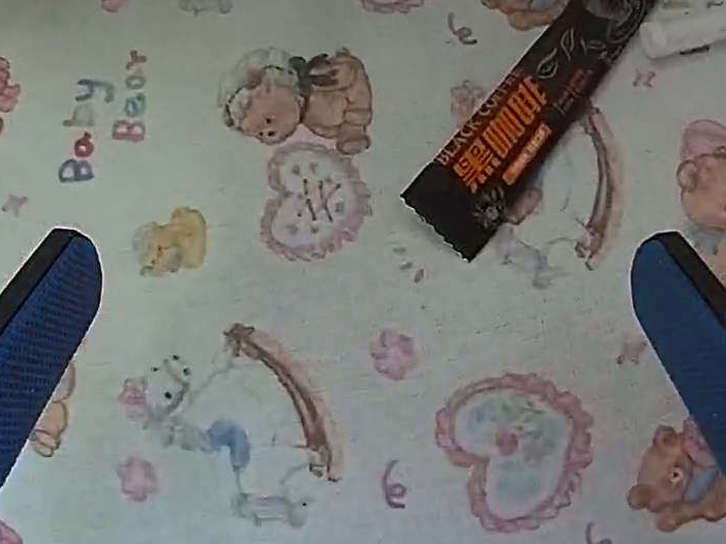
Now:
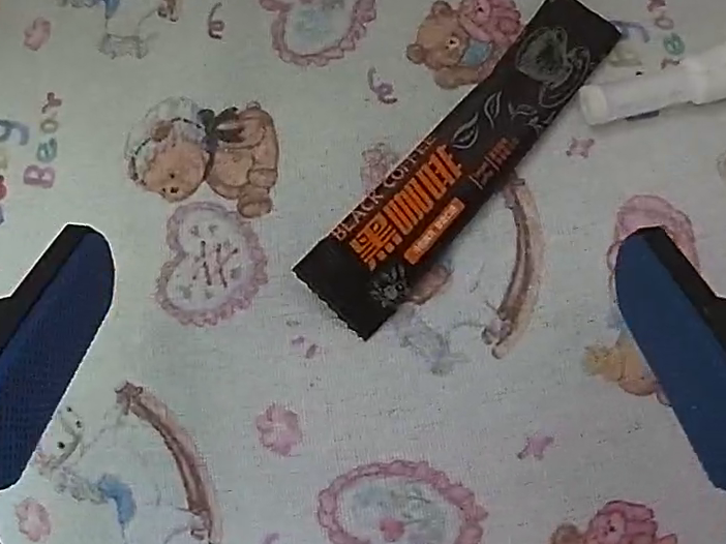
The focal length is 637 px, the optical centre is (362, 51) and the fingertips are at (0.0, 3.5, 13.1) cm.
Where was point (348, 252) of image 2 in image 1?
[452, 177]
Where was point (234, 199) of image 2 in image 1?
[332, 138]
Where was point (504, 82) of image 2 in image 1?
[575, 20]
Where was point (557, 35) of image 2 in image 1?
out of view
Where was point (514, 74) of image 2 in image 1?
[583, 13]
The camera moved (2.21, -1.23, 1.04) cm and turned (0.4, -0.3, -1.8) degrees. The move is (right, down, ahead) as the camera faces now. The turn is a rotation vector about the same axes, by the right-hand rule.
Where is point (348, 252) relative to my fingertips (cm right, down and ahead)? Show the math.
Same point in image 1: (452, 177)
Lens distortion: small
With the camera's turn undone = (452, 177) rotated by (-0.4, 0.3, 1.8) degrees = (451, 185)
Shift in x = 451 - 348 = 103 px
Pixels from centre = 451 - 362 = 89 px
Depth = (focal length · move right - pixels from centre · move ahead) / shift = (637 · 2.21 - 89 · 1.04) / 103 = (1407.77 - 92.56) / 103 = 1315.21 / 103 = 12.8 cm
Right of the camera ≈ -0.3 cm
Down from the camera ≈ 4.2 cm
Offset = (right, down, depth) - fingertips = (-0.3, 4.2, 12.8) - (0.0, 3.5, 13.1) = (-0.3, 0.7, -0.3) cm
If I closed now, would that point be between the fingertips? yes
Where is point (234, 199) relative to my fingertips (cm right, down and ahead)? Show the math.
Same point in image 1: (332, 138)
Lens distortion: small
With the camera's turn undone = (332, 138) rotated by (-0.4, 0.3, 1.8) degrees = (333, 142)
Shift in x = 333 - 234 = 99 px
Pixels from centre = 333 - 362 = -29 px
Depth = (focal length · move right - pixels from centre · move ahead) / shift = (637 · 2.21 - (-29) · 1.04) / 99 = (1407.77 - (-30.16)) / 99 = 1437.93 / 99 = 14.5 cm
Right of the camera ≈ -3.0 cm
Down from the camera ≈ 3.5 cm
Offset = (right, down, depth) - fingertips = (-3.0, 3.5, 14.5) - (0.0, 3.5, 13.1) = (-3.0, 0.0, 1.4) cm
If I closed now, would that point be between the fingertips? maybe
